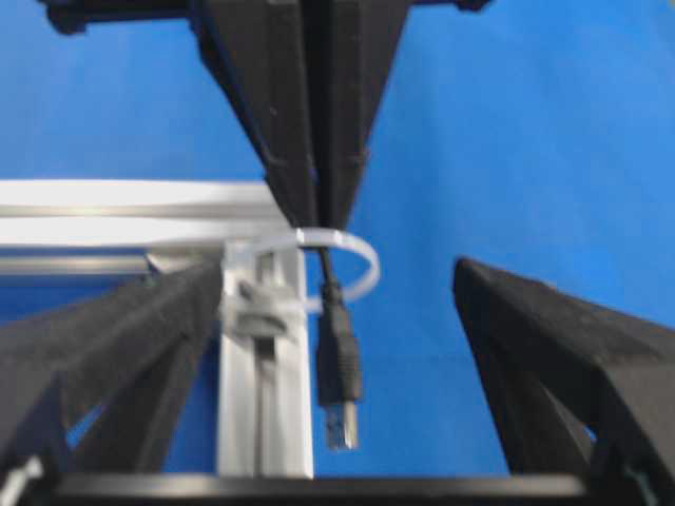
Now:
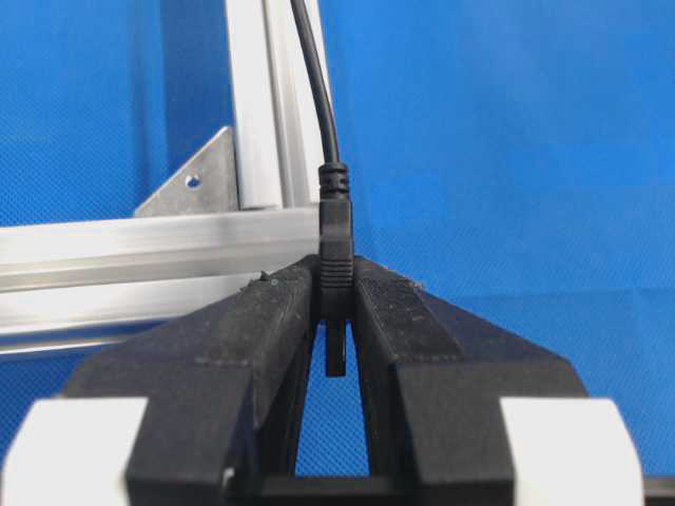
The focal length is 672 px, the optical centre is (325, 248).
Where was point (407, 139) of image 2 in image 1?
out of view
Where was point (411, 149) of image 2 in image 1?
out of view
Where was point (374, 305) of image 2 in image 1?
on the gripper
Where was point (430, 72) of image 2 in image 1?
out of view
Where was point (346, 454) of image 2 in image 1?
out of view
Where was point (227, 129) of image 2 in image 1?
out of view
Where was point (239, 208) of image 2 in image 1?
out of view
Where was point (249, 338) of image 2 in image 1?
on the gripper
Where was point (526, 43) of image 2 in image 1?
out of view
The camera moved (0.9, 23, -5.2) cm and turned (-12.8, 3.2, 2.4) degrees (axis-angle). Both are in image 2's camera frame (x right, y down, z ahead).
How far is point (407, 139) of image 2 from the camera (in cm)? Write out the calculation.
Match in image 1: out of view, so can't triangulate
Depth by eye ≈ 23.6 cm
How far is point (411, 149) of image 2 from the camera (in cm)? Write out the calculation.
Match in image 1: out of view, so can't triangulate
Depth by eye ≈ 23.5 cm
